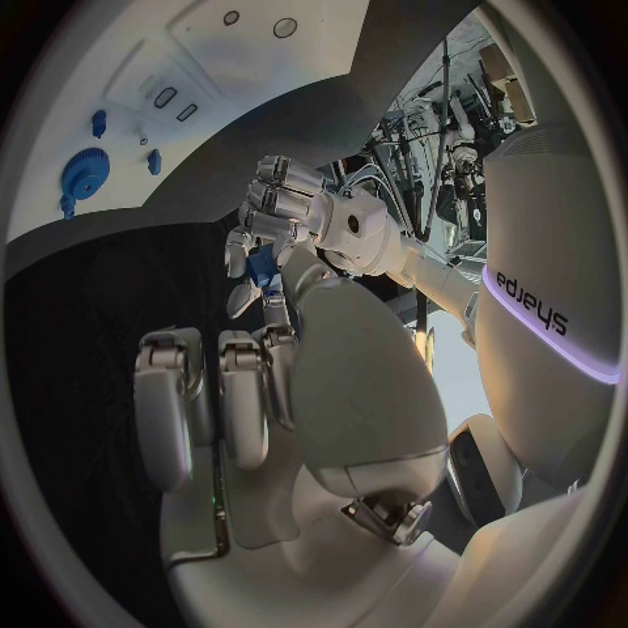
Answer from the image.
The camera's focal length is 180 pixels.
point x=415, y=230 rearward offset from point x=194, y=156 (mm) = 374
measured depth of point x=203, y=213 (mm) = 484
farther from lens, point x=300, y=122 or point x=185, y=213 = point x=185, y=213
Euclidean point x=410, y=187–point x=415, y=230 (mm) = 145
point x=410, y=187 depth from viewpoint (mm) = 563
